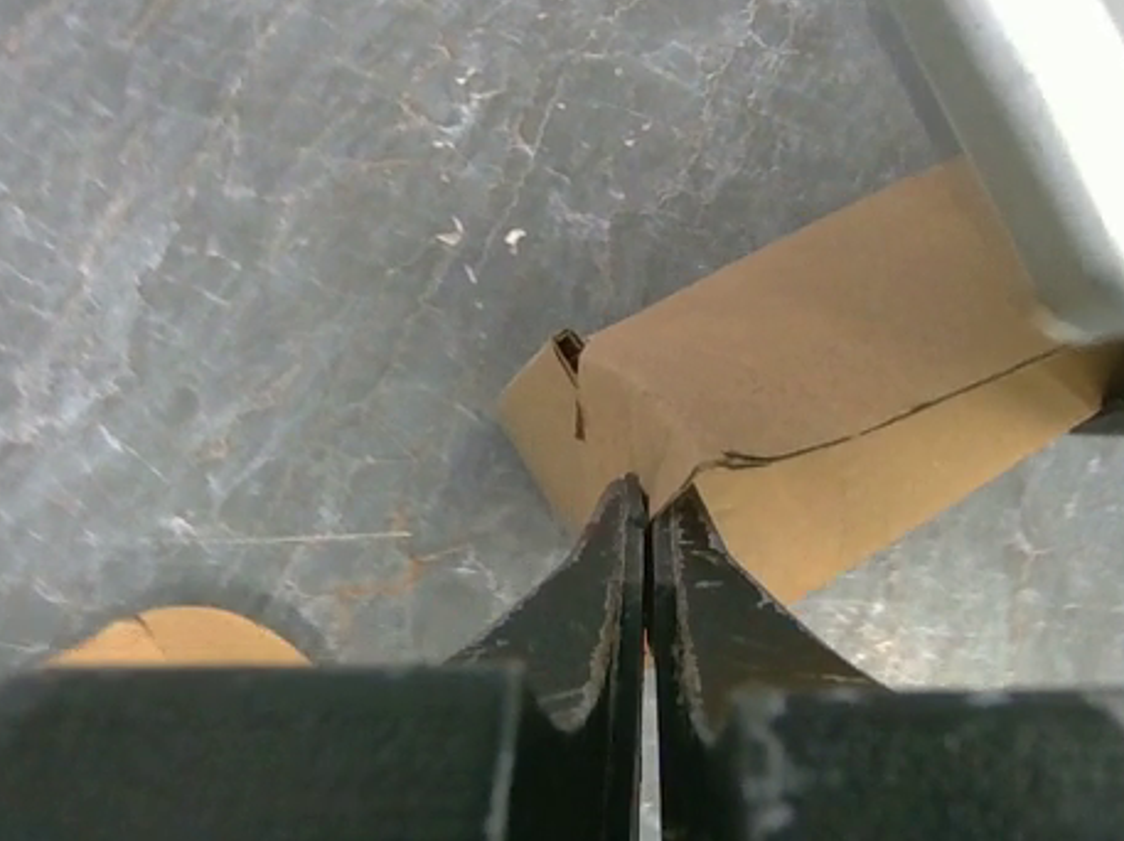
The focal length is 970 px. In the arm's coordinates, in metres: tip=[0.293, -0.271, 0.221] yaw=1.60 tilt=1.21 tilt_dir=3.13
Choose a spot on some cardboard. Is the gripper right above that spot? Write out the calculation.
Cardboard: pixel (854, 375)
Spot straight below the gripper: (649, 502)
Error right in the image ≈ 0.033 m
Error up in the image ≈ 0.019 m
Image right, in the arm's axes = (cos(yaw), sin(yaw)) = (cos(1.60), sin(1.60)) = (-0.029, 1.000)
Image up, in the arm's axes = (-sin(yaw), cos(yaw)) = (-1.000, -0.029)
Move = error right × image right + error up × image up = 0.033 × (-0.029, 1.000) + 0.019 × (-1.000, -0.029) = (-0.020, 0.032) m
Target = tip + move = (0.293, -0.271) + (-0.020, 0.032) = (0.273, -0.239) m
Length of the move = √((-0.020)² + 0.032²) = 0.038 m
Lined up (within 0.02 m)? 0.038 ≥ 0.02, so no
